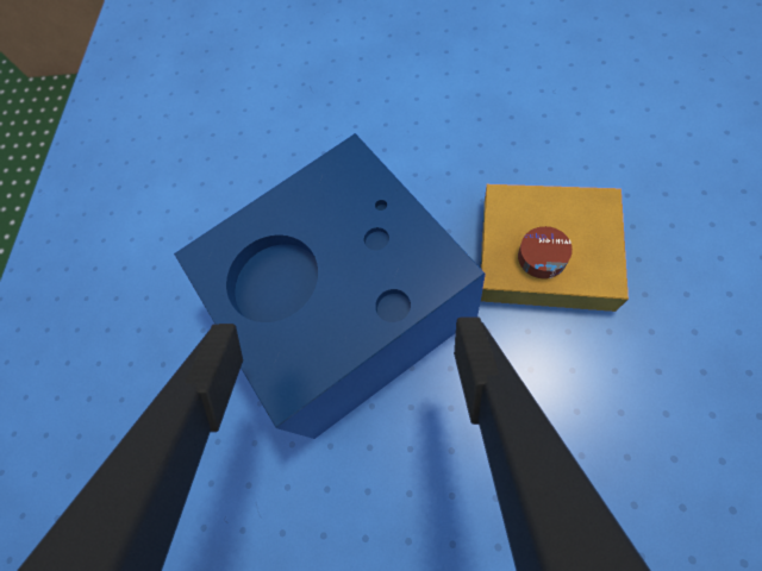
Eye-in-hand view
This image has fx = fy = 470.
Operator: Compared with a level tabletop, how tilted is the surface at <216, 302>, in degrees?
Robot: Approximately 0°.
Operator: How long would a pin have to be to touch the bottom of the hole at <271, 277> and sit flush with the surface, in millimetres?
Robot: Approximately 9 mm.
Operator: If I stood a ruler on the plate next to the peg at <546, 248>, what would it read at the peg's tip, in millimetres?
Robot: Approximately 10 mm.
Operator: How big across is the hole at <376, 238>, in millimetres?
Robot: Approximately 11 mm.
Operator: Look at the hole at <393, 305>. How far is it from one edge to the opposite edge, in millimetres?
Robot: Approximately 15 mm.
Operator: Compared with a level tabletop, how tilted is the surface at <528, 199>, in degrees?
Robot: Approximately 0°.
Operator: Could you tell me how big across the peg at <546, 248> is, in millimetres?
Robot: Approximately 24 mm.
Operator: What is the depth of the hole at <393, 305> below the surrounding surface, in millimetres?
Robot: Approximately 5 mm.
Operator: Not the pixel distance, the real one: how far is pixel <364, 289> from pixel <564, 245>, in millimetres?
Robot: Approximately 101 mm.
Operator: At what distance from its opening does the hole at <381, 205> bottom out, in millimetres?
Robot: Approximately 4 mm.
